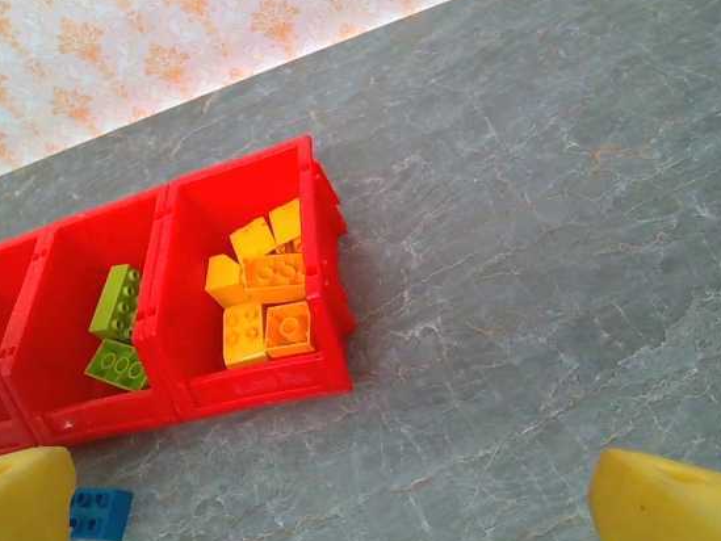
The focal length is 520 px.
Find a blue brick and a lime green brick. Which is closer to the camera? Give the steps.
Blue brick: at (97, 508), depth: about 34.4 cm
Lime green brick: at (112, 323), depth: about 40.6 cm
Compare the depths: 34.4 < 40.6
Answer: blue brick
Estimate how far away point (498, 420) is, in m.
0.300
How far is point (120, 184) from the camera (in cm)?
57.7
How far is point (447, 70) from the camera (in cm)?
47.6
